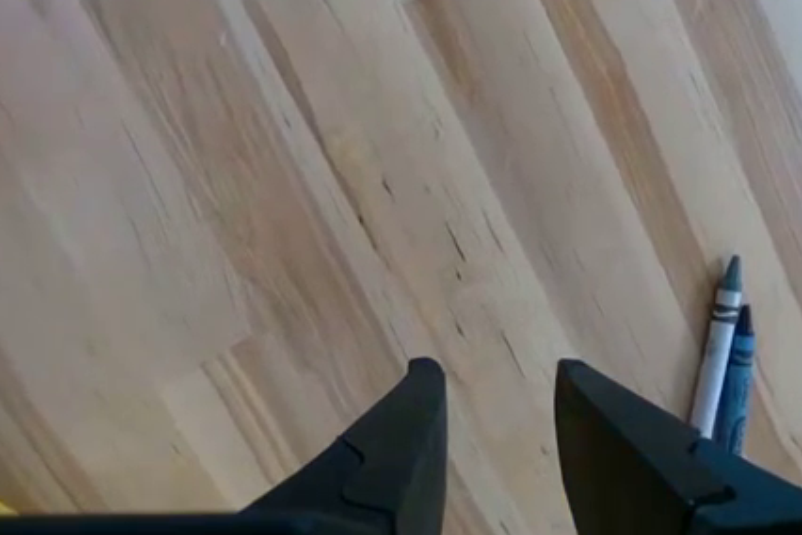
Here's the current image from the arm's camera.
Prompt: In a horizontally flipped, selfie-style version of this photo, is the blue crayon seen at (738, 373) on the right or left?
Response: Left.

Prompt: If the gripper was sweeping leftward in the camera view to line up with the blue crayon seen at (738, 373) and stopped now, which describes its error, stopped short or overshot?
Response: Overshot.

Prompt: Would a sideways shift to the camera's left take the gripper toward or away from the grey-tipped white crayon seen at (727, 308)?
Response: Away from.

